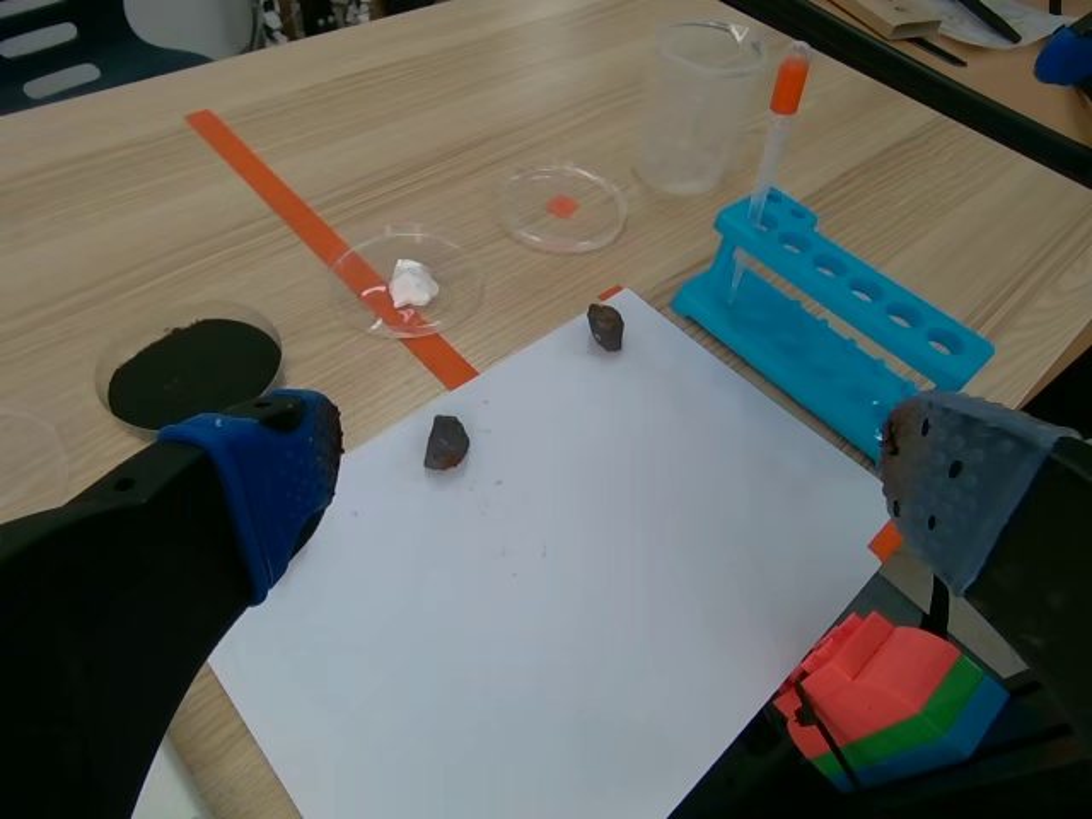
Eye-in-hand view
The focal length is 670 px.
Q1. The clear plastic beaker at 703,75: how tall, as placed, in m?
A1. 0.09 m.

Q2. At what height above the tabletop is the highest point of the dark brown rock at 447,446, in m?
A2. 0.02 m.

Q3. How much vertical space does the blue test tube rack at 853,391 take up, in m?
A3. 0.07 m.

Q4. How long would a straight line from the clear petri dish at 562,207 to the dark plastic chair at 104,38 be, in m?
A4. 1.00 m.

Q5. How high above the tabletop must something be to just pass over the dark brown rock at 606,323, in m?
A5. 0.02 m.

